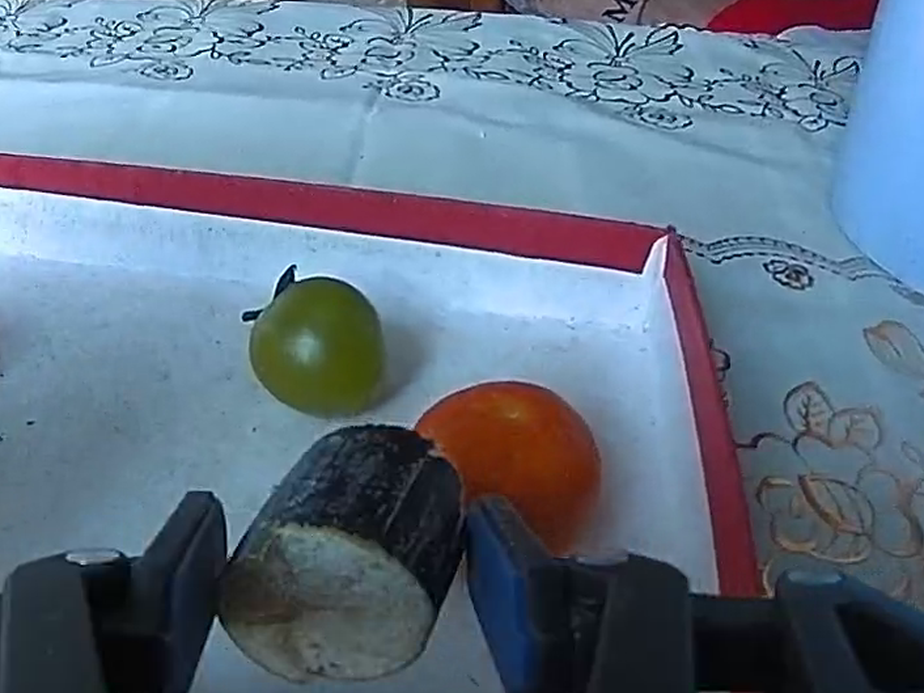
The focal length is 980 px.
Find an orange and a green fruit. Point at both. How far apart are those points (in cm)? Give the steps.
Orange: at (516, 442), depth ≈ 19.7 cm
Green fruit: at (319, 359), depth ≈ 23.3 cm
Difference in the image plane ≈ 4.3 cm
Depth difference = 23.3 - 19.7 = 3.6 cm
Straight-line distance = √(difference in the image plane² + depth difference²) = √(4.3² + 3.6²) = 5.6 cm
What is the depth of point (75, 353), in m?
0.27
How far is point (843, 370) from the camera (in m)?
0.27
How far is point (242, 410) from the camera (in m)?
0.25
